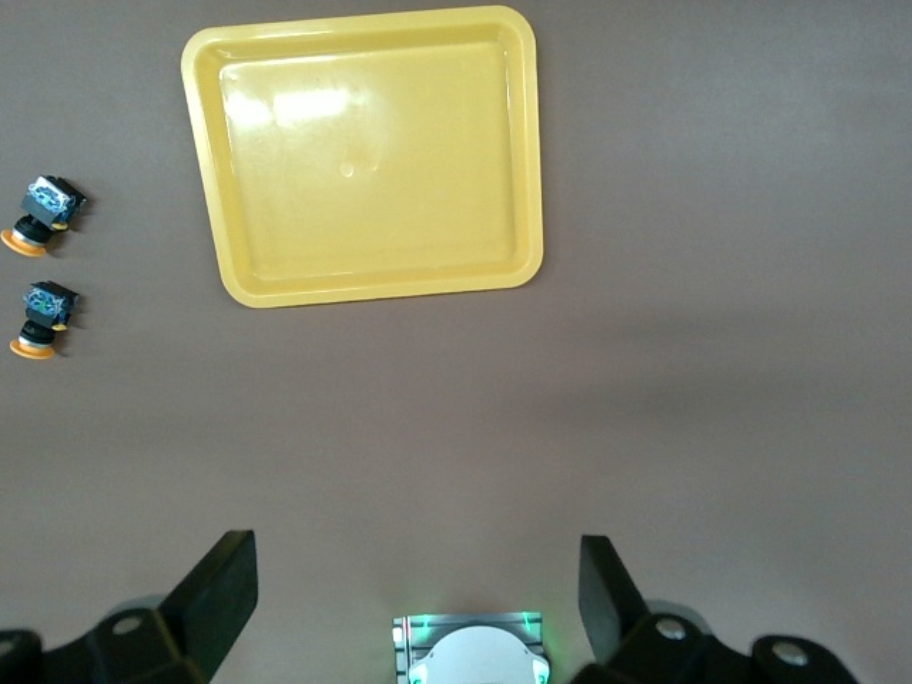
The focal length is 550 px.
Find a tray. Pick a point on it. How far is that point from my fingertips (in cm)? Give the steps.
Where the fingertips would meet: pixel (423, 545), depth ~ 16.4 cm
Tray: pixel (368, 143), depth ~ 56.4 cm
Ahead = object depth - fingertip depth = 56.4 - 16.4 = 40.0 cm
Right of the fingertips ~ -8.3 cm
Down from the fingertips ~ -26.6 cm
Total distance = sqrt(ahead**2 + right**2 + down**2) = sqrt(40.0**2 + (-8.3)**2 + (-26.6)**2) = 48.7 cm
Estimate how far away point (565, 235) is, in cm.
59.4
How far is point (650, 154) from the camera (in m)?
0.57
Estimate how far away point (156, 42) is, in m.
0.53
